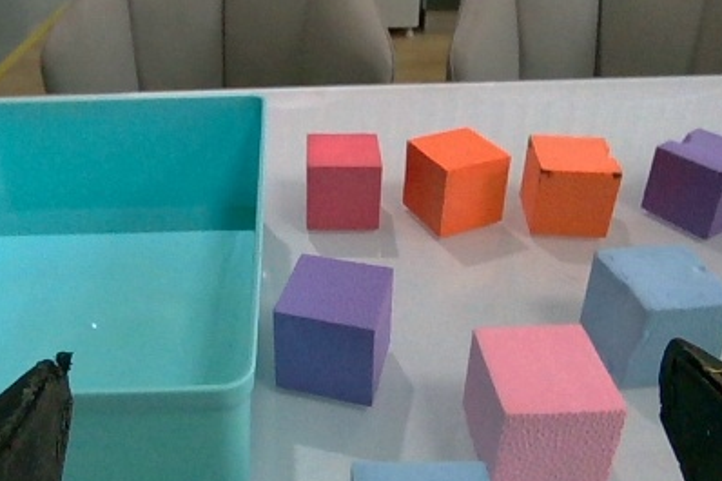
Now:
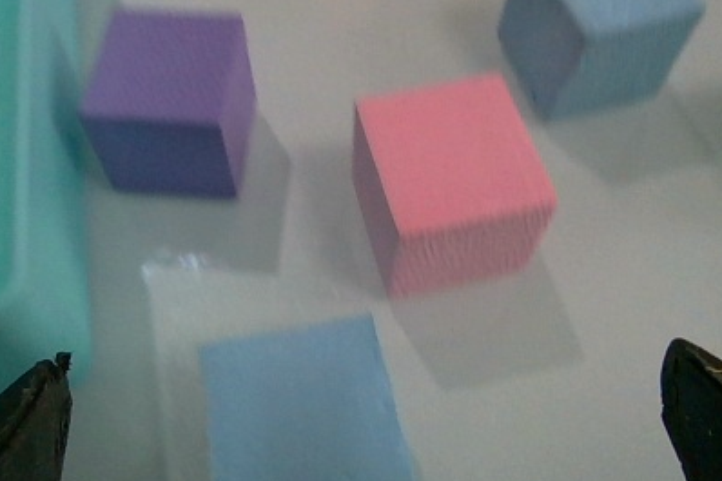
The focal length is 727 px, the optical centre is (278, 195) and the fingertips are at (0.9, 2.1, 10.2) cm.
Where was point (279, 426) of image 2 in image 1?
out of view
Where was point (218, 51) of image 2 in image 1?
[376, 286]
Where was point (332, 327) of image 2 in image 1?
[454, 465]
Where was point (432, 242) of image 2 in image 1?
[529, 425]
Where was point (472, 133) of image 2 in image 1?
[561, 357]
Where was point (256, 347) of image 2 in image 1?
[395, 470]
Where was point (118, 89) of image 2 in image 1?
[305, 298]
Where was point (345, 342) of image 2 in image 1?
[464, 475]
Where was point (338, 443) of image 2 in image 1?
out of view
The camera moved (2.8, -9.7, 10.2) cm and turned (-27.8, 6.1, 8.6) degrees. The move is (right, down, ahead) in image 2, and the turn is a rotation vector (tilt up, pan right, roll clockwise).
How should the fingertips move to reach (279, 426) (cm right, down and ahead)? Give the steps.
Same point in image 1: out of view, so can't triangulate
Depth ≈ 22.1 cm
Right of the camera = (x - centre x) · depth / focal length = (279 - 278) · 22.1 / 727 = 0.0 cm
Down from the camera = (y - centre y) · depth / focal length = (426 - 195) · 22.1 / 727 = 7.0 cm
From the fingertips = (right, down, depth) - fingertips = (0.0, 7.0, 22.1) - (0.9, 2.1, 10.2) = (-0.9, 4.9, 11.9) cm
Would the fingertips close on that exact spot? no
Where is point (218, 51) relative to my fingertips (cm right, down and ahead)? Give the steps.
Same point in image 1: (376, 286)
Lens distortion: small
Without the rotation = (376, 286) rotated by (27.8, -6.1, -8.6) degrees = (286, -88)
Parallax in y = -88 - 51 = -139 px
Pixels from centre = -88 - 195 = -283 px
Depth = (focal length · move down - pixels from centre · move ahead) / parallax = (727 · (-9.7) - (-283) · 10.2) / (-139) = (-7051.9 - (-2886.6)) / (-139) = -4165.3 / (-139) = 30.0 cm
Right of the camera = (x - centre x) · depth / focal length = (218 - 278) · 30.0 / 727 = -2.5 cm
Down from the camera = (y - centre y) · depth / focal length = (51 - 195) · 30.0 / 727 = -5.9 cm
From the fingertips = (right, down, depth) - fingertips = (-2.5, -5.9, 30.0) - (0.9, 2.1, 10.2) = (-3.4, -8.0, 19.8) cm
Would the fingertips close on that exact spot? no
